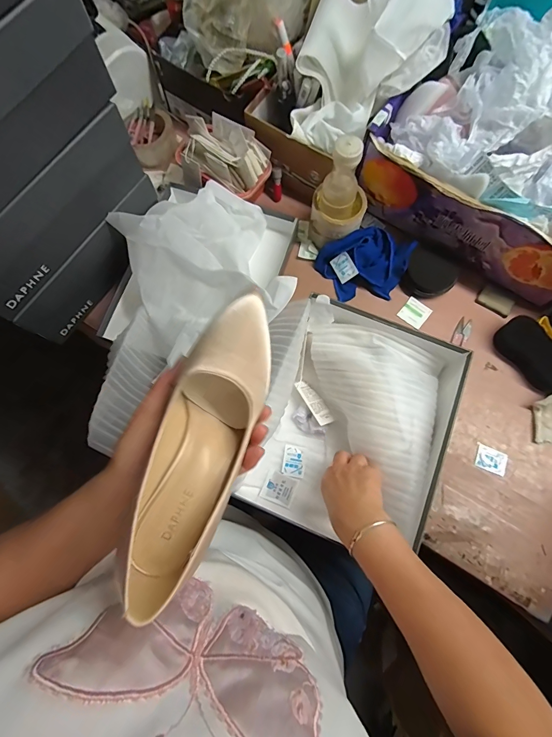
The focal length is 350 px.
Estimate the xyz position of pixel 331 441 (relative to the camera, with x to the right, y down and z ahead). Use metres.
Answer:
(0.088, 0.116, 0.550)

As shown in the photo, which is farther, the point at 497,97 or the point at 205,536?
the point at 497,97

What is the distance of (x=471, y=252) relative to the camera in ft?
1.892

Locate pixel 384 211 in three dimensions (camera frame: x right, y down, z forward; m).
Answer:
(0.194, -0.281, 0.620)

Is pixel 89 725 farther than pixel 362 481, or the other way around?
pixel 362 481

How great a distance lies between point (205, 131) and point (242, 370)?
0.546m

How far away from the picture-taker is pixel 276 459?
53.2 centimetres

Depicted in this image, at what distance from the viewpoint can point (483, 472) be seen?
20.97 inches

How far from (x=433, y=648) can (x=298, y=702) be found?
157 mm

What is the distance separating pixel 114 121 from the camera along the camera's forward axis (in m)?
0.453

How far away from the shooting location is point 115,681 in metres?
0.210

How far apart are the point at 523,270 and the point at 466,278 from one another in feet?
0.274

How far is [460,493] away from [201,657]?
438mm

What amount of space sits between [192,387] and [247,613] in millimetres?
203

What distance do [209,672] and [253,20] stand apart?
82.0 centimetres

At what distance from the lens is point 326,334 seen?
50.9cm

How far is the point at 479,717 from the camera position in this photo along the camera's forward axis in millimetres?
273

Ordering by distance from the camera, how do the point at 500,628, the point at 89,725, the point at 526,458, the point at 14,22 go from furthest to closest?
1. the point at 500,628
2. the point at 526,458
3. the point at 14,22
4. the point at 89,725

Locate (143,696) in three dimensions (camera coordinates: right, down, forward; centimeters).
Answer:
(-8.0, 19.8, 20.9)

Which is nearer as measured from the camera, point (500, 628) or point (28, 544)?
point (28, 544)

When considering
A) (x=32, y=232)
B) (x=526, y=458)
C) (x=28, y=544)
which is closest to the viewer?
(x=28, y=544)

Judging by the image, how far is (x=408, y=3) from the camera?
0.410 meters

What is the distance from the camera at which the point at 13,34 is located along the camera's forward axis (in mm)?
320
